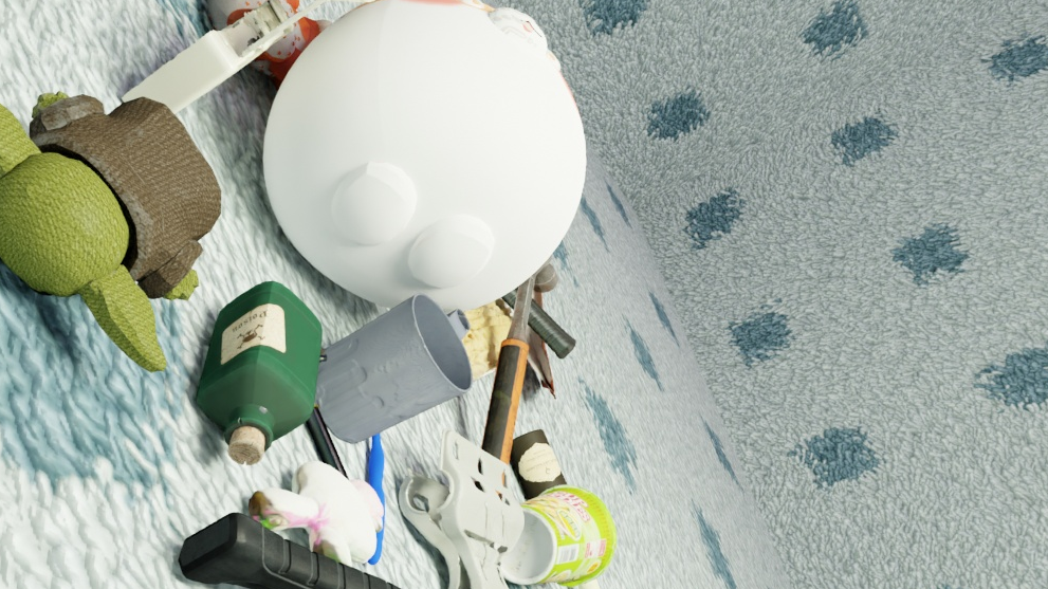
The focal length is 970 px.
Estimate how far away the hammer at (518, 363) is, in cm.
96.0
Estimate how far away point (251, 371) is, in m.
0.59
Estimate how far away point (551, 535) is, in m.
0.86
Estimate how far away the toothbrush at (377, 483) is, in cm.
75.5
